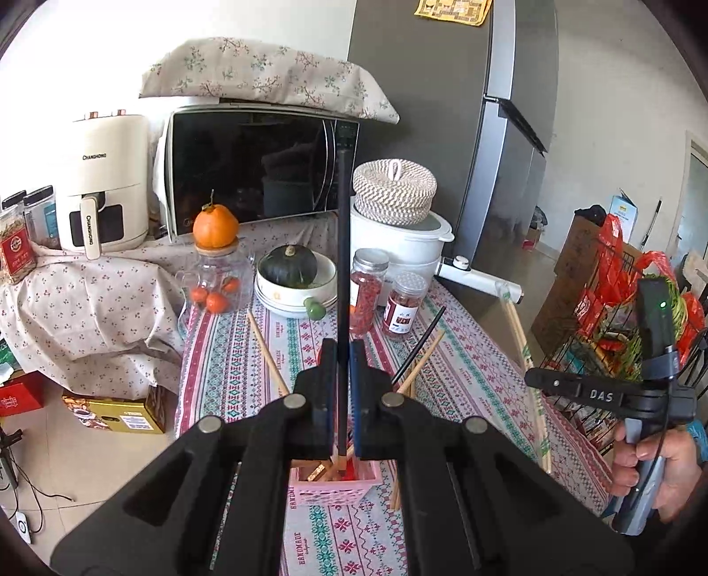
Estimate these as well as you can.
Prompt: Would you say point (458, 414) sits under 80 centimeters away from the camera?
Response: yes

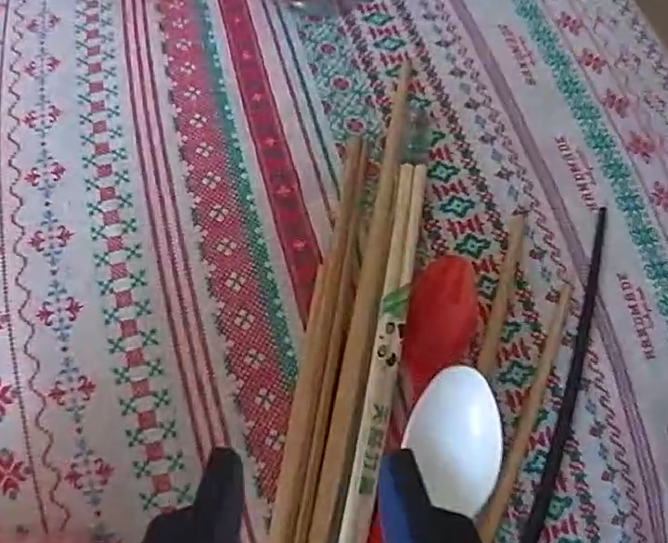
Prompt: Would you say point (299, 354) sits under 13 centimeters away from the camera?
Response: no

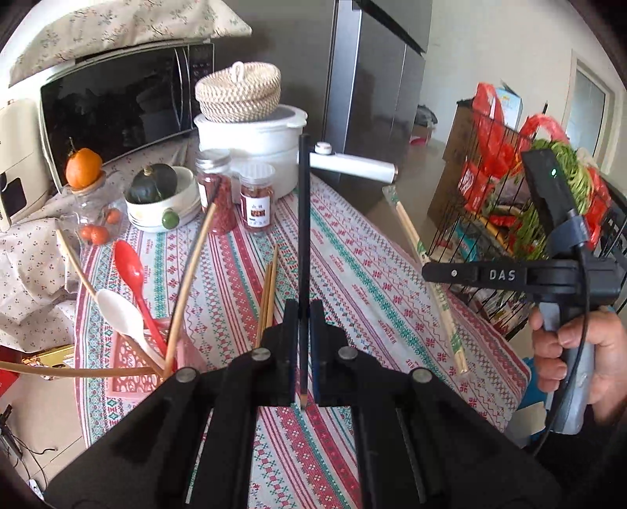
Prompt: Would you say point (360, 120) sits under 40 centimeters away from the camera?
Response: no

